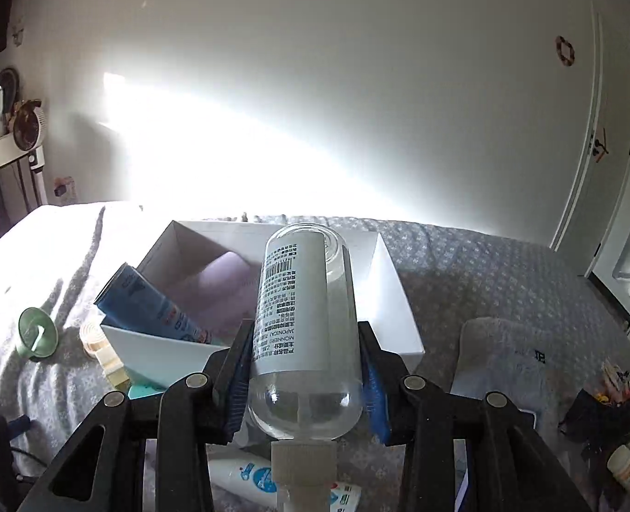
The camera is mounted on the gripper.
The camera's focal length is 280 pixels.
Find the depth of the spot at (75, 183). No need to be exact. 1105 mm.
how far away is the spot at (128, 182) from the camera in this shot
No need to be exact. 1157 mm.
Tell me how far into the scene the spot at (126, 138) sits, measured from the camera. No need to be exact. 1030 mm.
What distance separates the spot at (311, 298) from the camera? No need to be exact. 107 mm.
Is it the spot at (366, 465) or the spot at (490, 248) that's closer to the camera? The spot at (366, 465).
What distance separates the spot at (134, 120) from the camera? No need to be exact. 990 mm.
